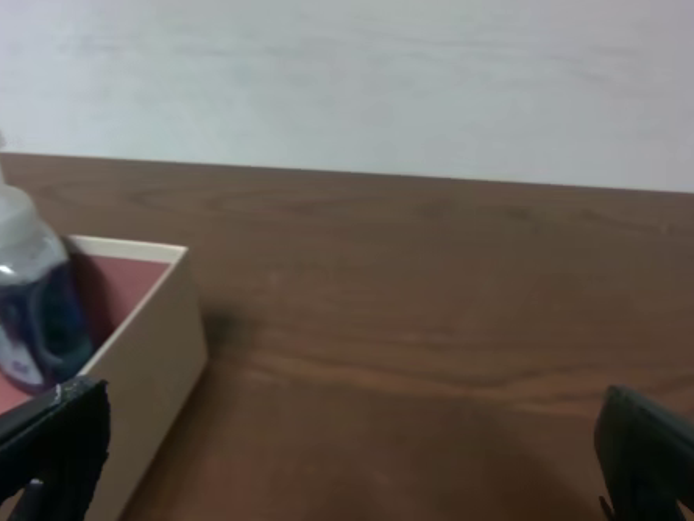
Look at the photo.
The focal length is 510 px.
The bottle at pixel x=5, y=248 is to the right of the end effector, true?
no
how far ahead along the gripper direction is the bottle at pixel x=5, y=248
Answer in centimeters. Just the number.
16.6
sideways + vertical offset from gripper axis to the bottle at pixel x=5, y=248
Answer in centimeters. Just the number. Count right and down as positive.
[-18.1, 4.4]
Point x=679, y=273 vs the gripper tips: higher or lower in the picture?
higher
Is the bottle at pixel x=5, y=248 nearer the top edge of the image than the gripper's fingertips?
yes
